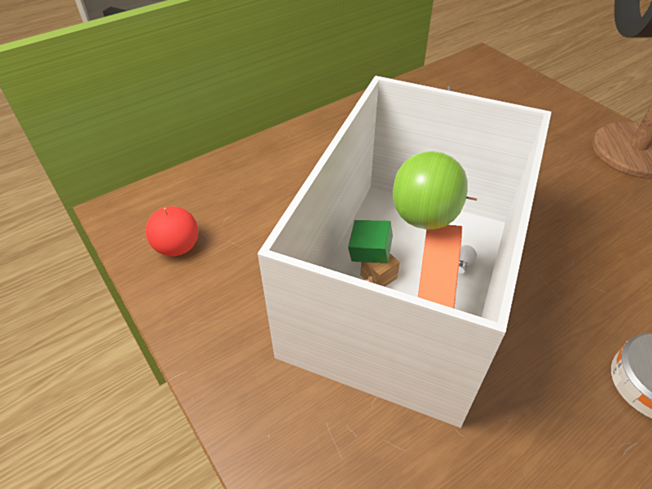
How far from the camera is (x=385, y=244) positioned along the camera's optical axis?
22.23 inches

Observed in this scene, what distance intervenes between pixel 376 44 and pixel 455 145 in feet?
1.760

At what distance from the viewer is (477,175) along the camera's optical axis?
63.9 centimetres

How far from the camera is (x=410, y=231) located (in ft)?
2.181

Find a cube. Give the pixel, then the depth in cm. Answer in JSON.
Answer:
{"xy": [381, 271], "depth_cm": 58.0}

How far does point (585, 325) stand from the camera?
22.47 inches

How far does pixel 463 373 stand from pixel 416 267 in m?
0.213

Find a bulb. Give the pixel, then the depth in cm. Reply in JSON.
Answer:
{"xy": [466, 257], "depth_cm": 60.8}

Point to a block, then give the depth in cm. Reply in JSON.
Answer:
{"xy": [371, 241], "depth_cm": 57.1}

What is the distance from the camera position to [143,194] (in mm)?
721

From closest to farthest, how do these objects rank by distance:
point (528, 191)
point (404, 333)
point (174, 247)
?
point (404, 333)
point (528, 191)
point (174, 247)

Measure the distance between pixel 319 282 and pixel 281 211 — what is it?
0.974 feet

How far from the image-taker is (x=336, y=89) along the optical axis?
1.076 metres

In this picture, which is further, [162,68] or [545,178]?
[162,68]

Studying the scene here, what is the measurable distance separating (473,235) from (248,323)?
307mm

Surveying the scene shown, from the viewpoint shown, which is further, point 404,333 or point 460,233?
point 460,233

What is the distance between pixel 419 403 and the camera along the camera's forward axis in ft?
1.616

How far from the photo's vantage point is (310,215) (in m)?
0.503

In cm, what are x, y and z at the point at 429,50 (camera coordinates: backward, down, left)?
(-256.7, -97.1, -52.1)

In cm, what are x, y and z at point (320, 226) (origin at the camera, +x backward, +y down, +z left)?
(-54.5, -2.0, 0.6)
